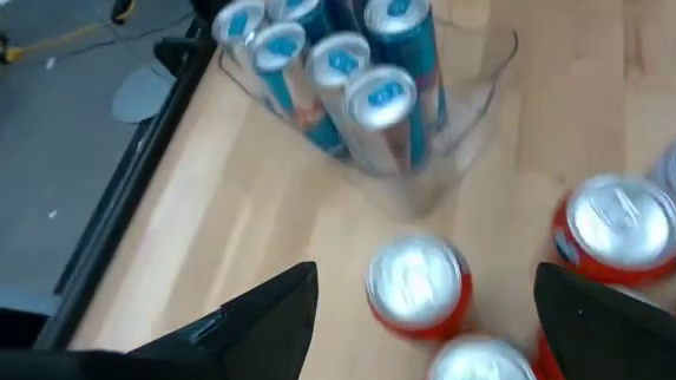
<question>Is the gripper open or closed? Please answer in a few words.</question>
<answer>It is open.</answer>
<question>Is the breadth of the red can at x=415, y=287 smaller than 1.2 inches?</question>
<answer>No</answer>
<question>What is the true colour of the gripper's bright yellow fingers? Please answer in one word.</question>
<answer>Black</answer>
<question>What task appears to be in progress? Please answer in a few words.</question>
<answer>Sorting or picking up drink cans.</answer>
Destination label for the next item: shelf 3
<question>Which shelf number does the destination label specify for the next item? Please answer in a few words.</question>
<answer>Shelf 3</answer>
